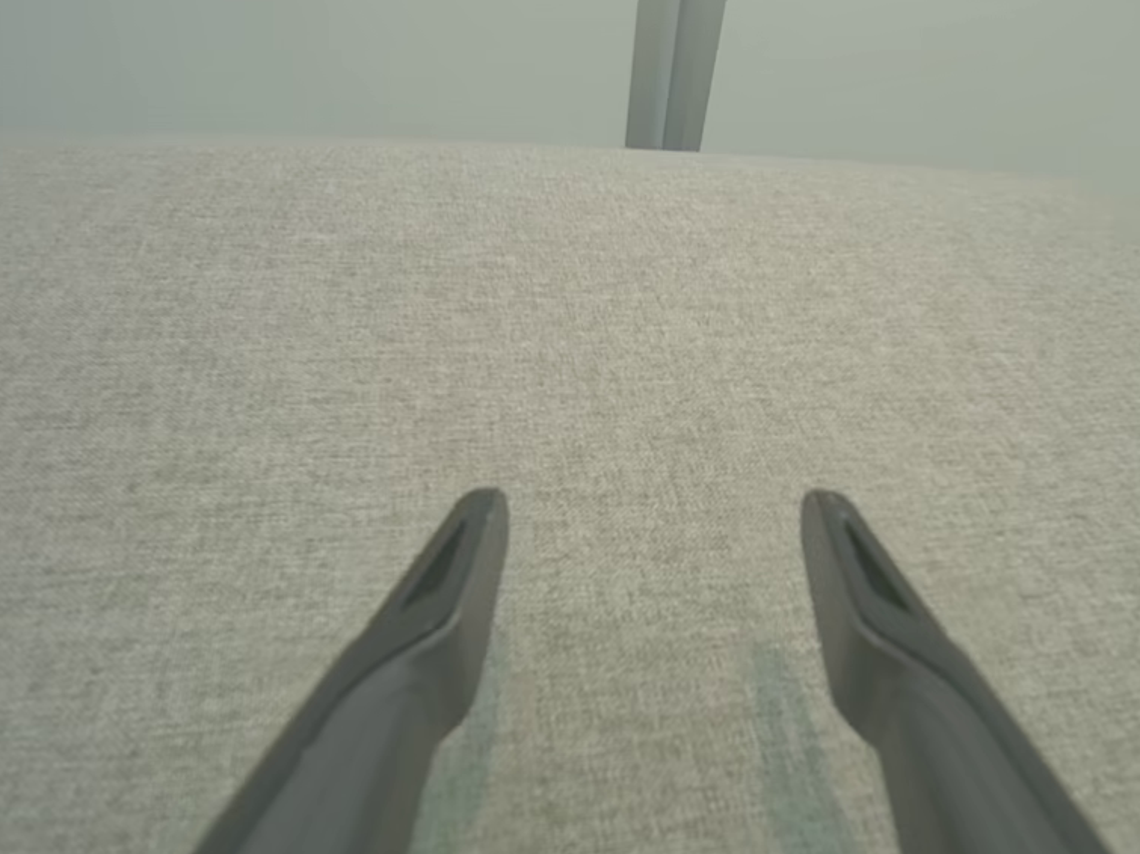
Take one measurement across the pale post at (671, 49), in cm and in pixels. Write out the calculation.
Real size ≈ 6.4 cm
Opposite edges: (632, 44), (716, 55)
Size in the image = √((716 − 632)² + (55 − 44)²) = 85 px
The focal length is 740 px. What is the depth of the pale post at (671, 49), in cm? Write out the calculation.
Distance = focal length × real size ÷ size in the image = 740 × 6.4 ÷ 85 = 55.7 cm
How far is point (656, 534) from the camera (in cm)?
13.4
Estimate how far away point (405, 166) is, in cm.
23.8
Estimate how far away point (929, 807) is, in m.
0.07
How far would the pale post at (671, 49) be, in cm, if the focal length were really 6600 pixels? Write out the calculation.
Distance = focal length × real size ÷ size in the image = 6600 × 6.4 ÷ 85 = 496.9 cm
